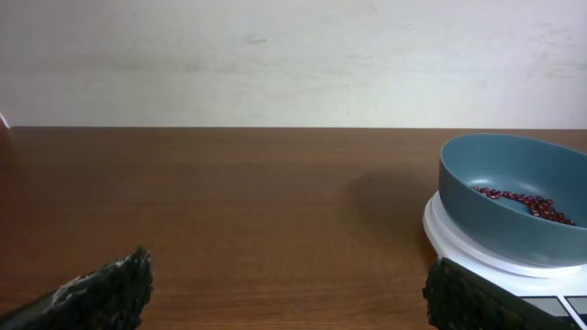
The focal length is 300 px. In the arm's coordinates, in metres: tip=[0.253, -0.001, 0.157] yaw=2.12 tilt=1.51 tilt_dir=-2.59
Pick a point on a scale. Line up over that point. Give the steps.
Scale: at (551, 287)
Spot straight below the gripper: below the picture
Offset right in the picture ≈ 0.232 m
Offset up in the picture ≈ 0.110 m
Picture right, in the arm's axes = (cos(yaw), sin(yaw)) = (cos(2.12), sin(2.12)) = (-0.522, 0.853)
Picture up, in the arm's axes = (-sin(yaw), cos(yaw)) = (-0.853, -0.522)
Move = offset right · picture right + offset up · picture up = 0.232 · (-0.522, 0.853) + 0.110 · (-0.853, -0.522) = (-0.215, 0.140) m
Target = tip + move = (0.253, -0.001) + (-0.215, 0.140) = (0.038, 0.139) m
Length of the move = √((-0.215)² + 0.140²) = 0.257 m
Lined up already (within 0.02 m)? 0.257 ≥ 0.02, so no
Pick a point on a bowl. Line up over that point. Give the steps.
Bowl: at (502, 161)
Spot straight below the gripper: below the picture
Offset right in the picture ≈ 0.253 m
Offset up in the picture ≈ 0.249 m
Picture right, in the arm's axes = (cos(yaw), sin(yaw)) = (cos(2.12), sin(2.12)) = (-0.522, 0.853)
Picture up, in the arm's axes = (-sin(yaw), cos(yaw)) = (-0.853, -0.522)
Move = offset right · picture right + offset up · picture up = 0.253 · (-0.522, 0.853) + 0.249 · (-0.853, -0.522) = (-0.344, 0.086) m
Target = tip + move = (0.253, -0.001) + (-0.344, 0.086) = (-0.091, 0.085) m
Length of the move = √((-0.344)² + 0.086²) = 0.355 m
Lined up already (within 0.02 m)? 0.355 ≥ 0.02, so no
